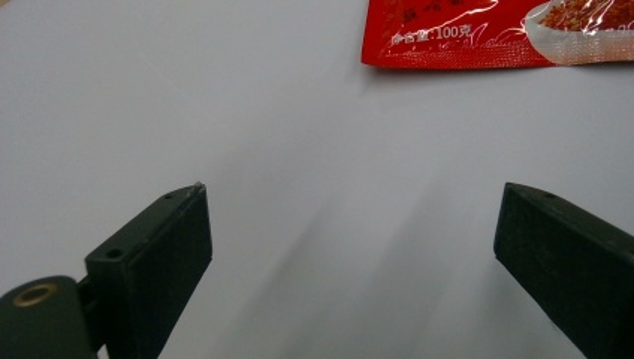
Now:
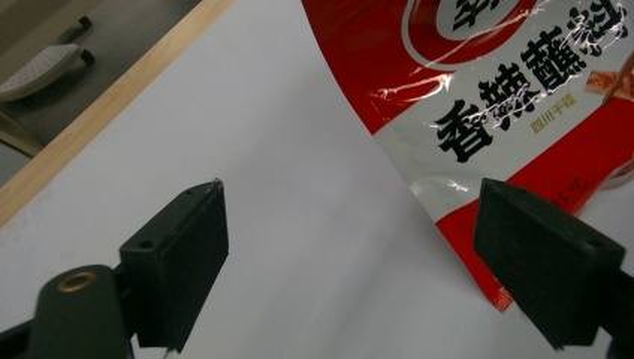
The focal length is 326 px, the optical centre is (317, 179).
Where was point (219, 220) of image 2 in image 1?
on the gripper
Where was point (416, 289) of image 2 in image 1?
[317, 140]
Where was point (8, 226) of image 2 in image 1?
out of view
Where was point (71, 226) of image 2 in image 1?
out of view
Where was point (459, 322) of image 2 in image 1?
[361, 172]
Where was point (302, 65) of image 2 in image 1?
out of view
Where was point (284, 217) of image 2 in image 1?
[184, 74]
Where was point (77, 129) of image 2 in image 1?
out of view
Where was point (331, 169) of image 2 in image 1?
[247, 27]
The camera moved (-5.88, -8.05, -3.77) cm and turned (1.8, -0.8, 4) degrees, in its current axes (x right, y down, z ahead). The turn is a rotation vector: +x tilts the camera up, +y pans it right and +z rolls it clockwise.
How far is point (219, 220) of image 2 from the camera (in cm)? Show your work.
In image 1: it moves with the camera, so can't triangulate
Depth ≈ 9.3 cm
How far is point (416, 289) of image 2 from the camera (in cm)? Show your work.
In image 1: (317, 140)
Lens distortion: small
Without the rotation = (317, 140) rotated by (-1.8, 0.8, -4) degrees = (319, 150)
Shift in y = 150 - 289 = -139 px
Pixels from centre = 150 - 179 = -29 px
Depth = (focal length * move down - pixels from centre * move ahead) / shift = (326 * (-8.05) - (-29) * (-3.77)) / (-139) = (-2624.3 - 109.33) / (-139) = -2733.63 / (-139) = 19.7 cm
